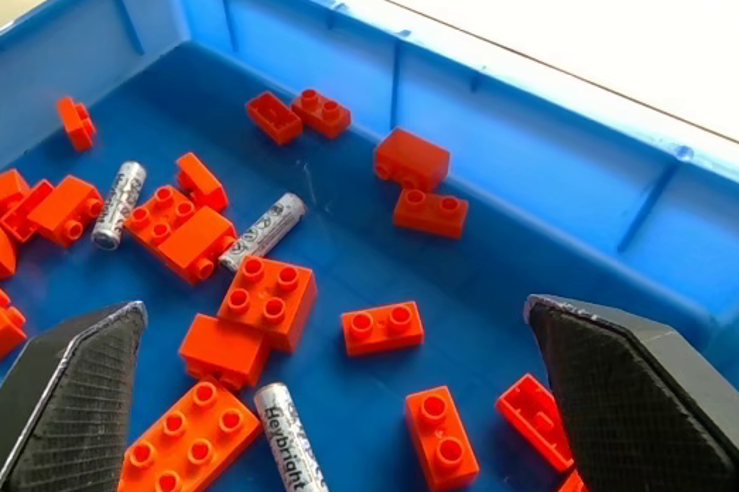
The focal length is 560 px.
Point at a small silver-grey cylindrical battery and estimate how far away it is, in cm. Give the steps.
Pixel: (298, 468)
Opposite edges: (274, 455), (308, 442)
Size in pixels = √((308 - 274)² + (455 - 442)²) = 36 px
Real size ≈ 1.2 cm
Distance from the camera = focal length · real size / size in pixels = 560 · 1.2 / 36 = 18.7 cm
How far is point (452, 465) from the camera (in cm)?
17.4
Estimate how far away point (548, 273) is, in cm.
22.8
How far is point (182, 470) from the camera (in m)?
0.194
